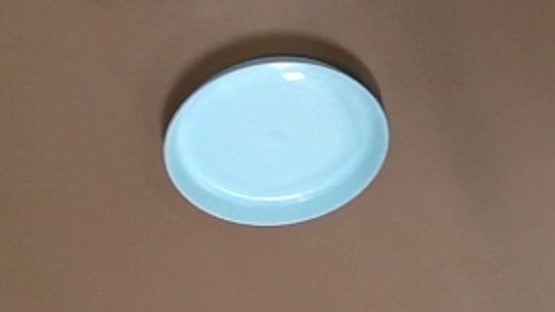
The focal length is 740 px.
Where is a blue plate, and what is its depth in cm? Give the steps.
Location: (280, 140)
Edges: (165, 141), (387, 141)
Apparent size = 387 - 165 = 222 px
Real size ≈ 18.8 cm
Depth = focal length × real size / apparent size = 740 × 18.8 / 222 = 62.7 cm
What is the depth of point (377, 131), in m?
0.638
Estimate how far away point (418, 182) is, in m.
0.711
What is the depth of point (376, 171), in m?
0.668
